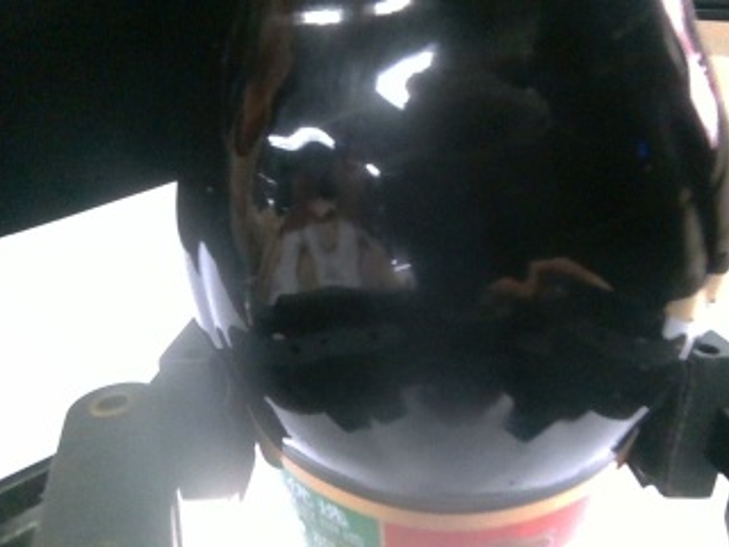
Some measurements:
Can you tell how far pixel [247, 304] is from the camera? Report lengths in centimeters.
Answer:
~6.4 centimeters.
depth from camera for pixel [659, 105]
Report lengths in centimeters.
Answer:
~5.0 centimeters.
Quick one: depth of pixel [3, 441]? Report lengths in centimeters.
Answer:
~23.6 centimeters.
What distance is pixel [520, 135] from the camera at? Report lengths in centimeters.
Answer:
~5.0 centimeters.
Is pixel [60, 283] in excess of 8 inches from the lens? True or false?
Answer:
True.
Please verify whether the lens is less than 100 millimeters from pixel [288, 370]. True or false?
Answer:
True.
